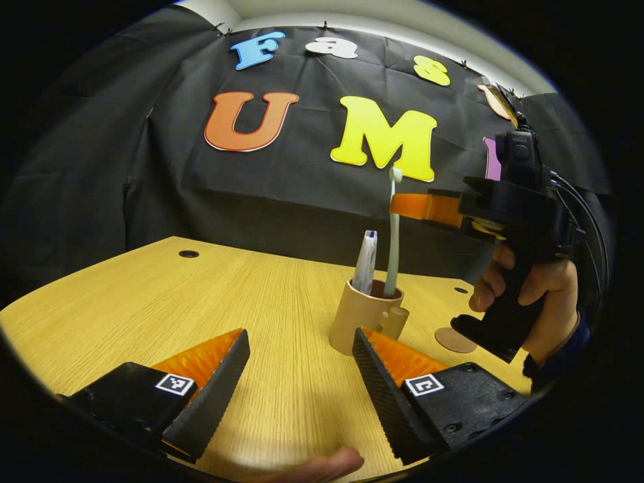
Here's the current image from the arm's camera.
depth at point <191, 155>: 502 millimetres
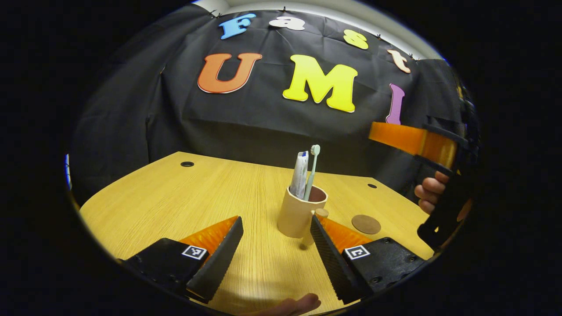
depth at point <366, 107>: 534 millimetres
